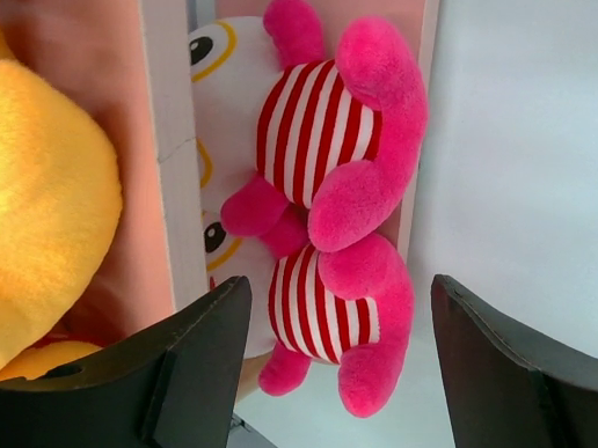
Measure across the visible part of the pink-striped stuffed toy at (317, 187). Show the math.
True span ≈ 21.7 cm
Edges: (301, 1), (333, 363)
Apparent span = √((333 − 301)² + (363 − 1)²) = 363 px
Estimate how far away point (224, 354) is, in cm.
11.8
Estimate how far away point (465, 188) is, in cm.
28.4
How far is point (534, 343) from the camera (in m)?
0.09
